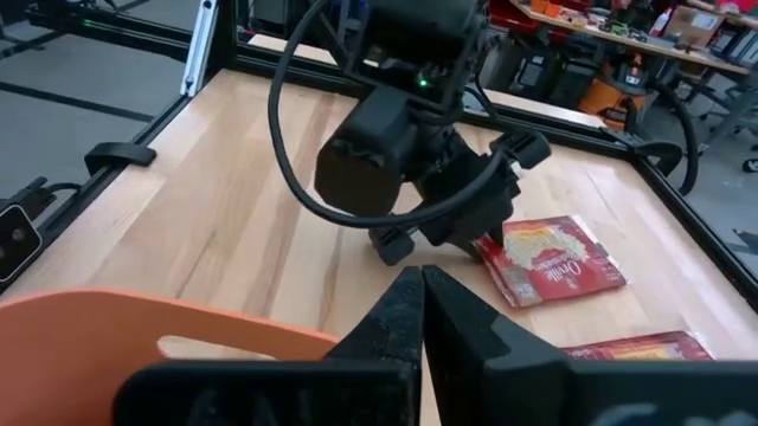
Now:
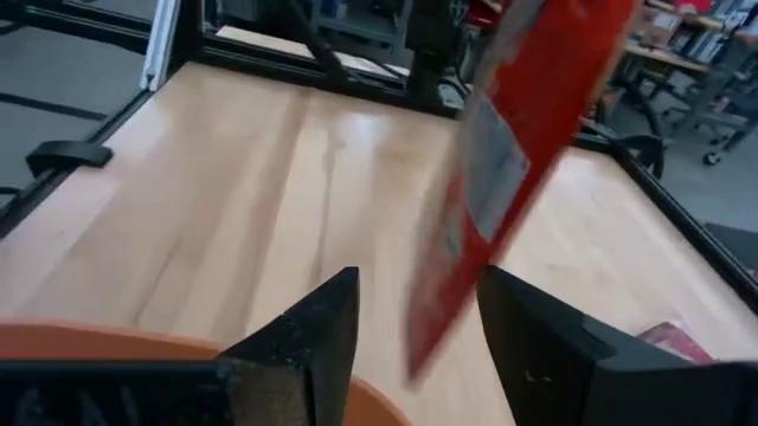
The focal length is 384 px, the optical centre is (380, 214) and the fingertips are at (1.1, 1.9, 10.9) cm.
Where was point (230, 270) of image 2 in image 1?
[257, 259]
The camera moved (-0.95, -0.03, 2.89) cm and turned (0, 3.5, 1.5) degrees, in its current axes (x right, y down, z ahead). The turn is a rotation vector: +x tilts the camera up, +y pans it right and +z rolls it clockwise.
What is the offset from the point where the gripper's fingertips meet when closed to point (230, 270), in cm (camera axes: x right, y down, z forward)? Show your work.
In image 1: (257, 259)
Lens distortion: small
With the camera's turn undone = (257, 259) rotated by (0, -3.5, -1.5) degrees = (232, 264)
Disparity in y = 264 - 270 = -6 px, too small to triangulate
Depth by eye: about 30.1 cm
Right of the camera = (x - centre x) * depth / focal length = (230 - 380) * 30.1 / 384 = -11.8 cm
Down from the camera = (y - centre y) * depth / focal length = (270 - 214) * 30.1 / 384 = 4.4 cm
Offset = (right, down, depth) - fingertips = (-11.8, 4.4, 30.1) - (1.1, 1.9, 10.9) = (-12.9, 2.5, 19.2) cm
Is that point where the fingertips would close? no
